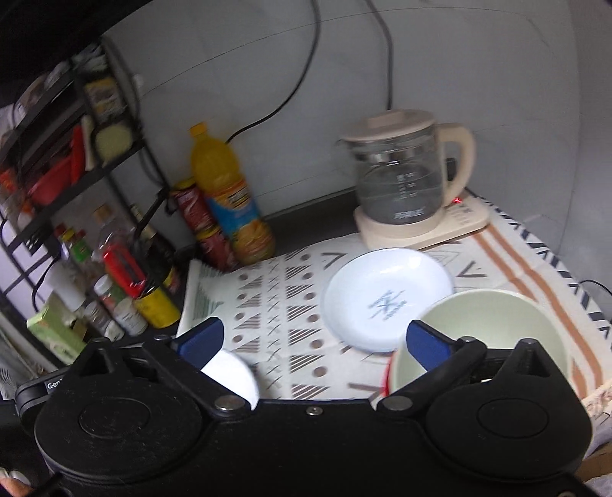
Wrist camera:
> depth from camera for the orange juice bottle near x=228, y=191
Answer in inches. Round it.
Somewhere near 18 in.
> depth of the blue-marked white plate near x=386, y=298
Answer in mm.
Roughly 388 mm from the viewpoint.
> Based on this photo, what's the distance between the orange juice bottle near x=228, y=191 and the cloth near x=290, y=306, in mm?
About 217 mm apart.
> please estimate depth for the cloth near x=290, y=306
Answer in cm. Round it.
Somewhere near 44 cm.
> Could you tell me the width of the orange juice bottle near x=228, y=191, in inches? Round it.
Around 3 in, I'd say.
